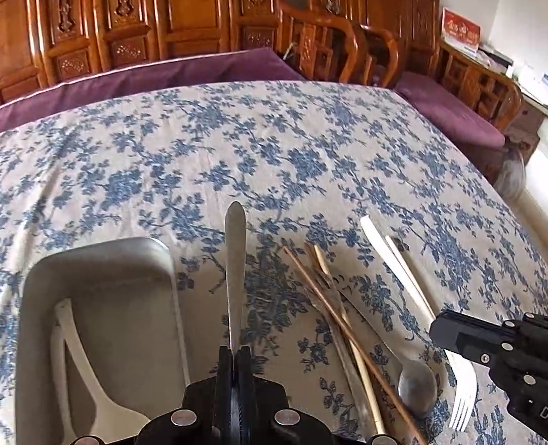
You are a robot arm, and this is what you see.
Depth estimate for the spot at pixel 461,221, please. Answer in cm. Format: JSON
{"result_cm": 37.5}
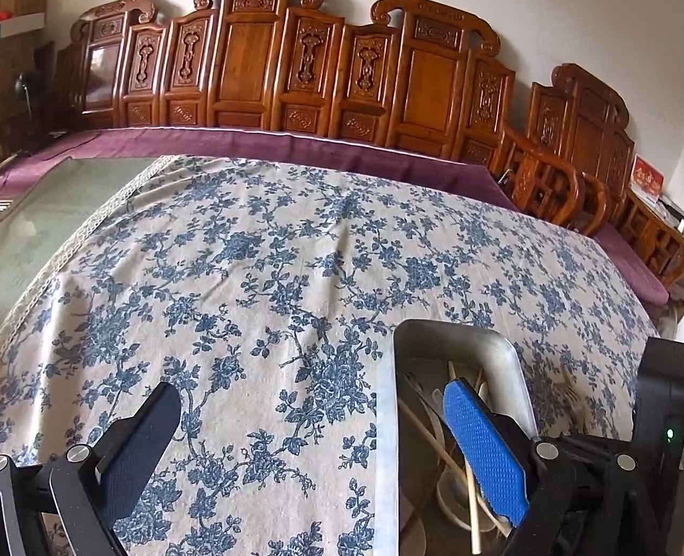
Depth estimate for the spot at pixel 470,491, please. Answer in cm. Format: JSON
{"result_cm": 18.9}
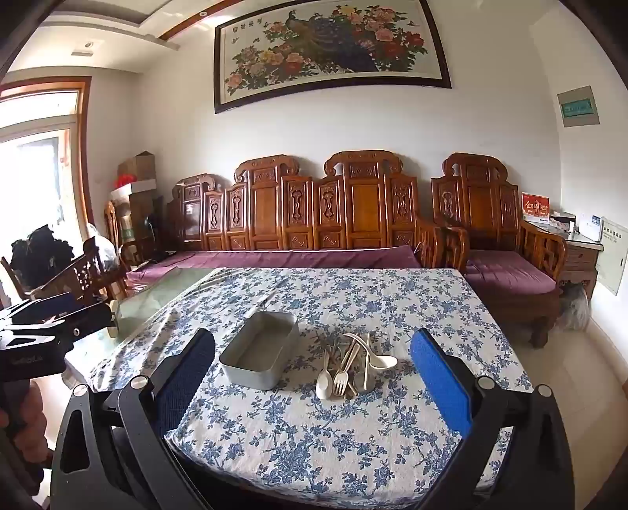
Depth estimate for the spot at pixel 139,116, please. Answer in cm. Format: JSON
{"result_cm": 173.8}
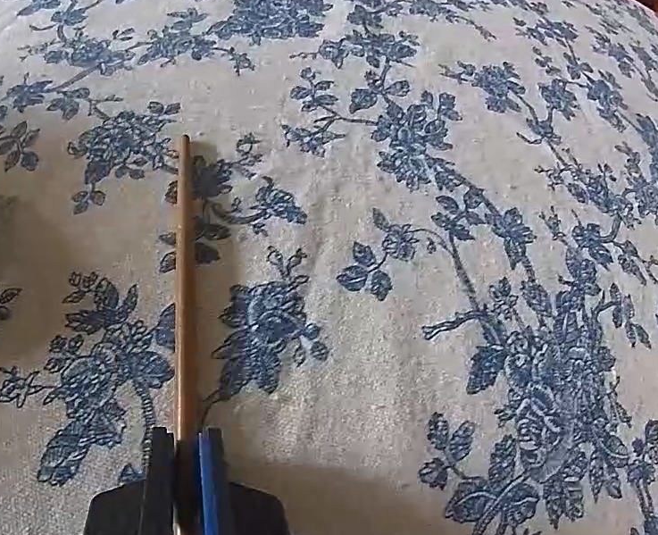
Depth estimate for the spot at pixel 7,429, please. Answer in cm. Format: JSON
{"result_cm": 11.4}
